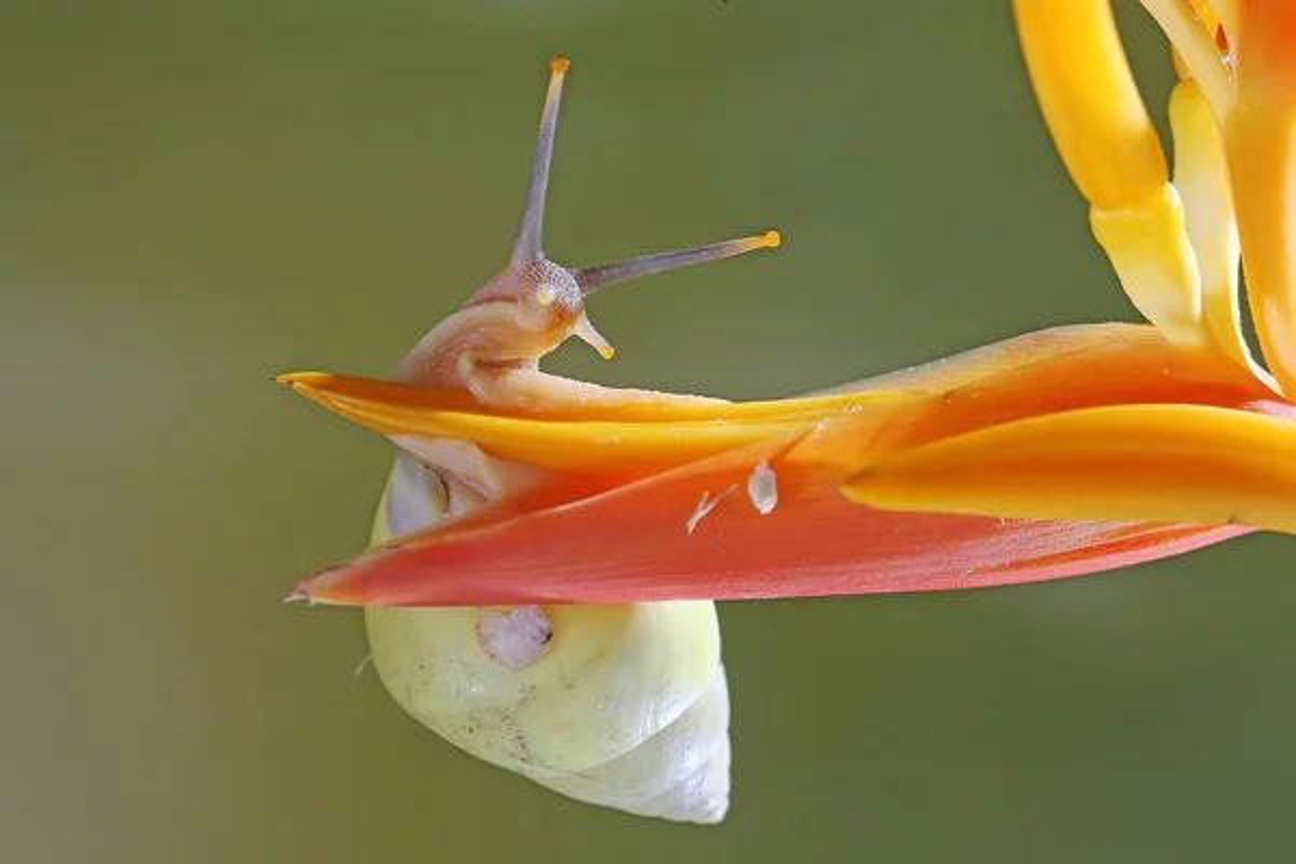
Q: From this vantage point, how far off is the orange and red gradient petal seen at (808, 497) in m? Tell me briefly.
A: Estimated at 0.099 m.
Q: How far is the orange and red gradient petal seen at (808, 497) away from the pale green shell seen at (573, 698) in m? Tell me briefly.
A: Roughly 0.030 m.
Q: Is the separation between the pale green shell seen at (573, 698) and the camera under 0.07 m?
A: Nope.
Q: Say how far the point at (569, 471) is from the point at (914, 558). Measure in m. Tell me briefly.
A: Straight line: 0.017 m.
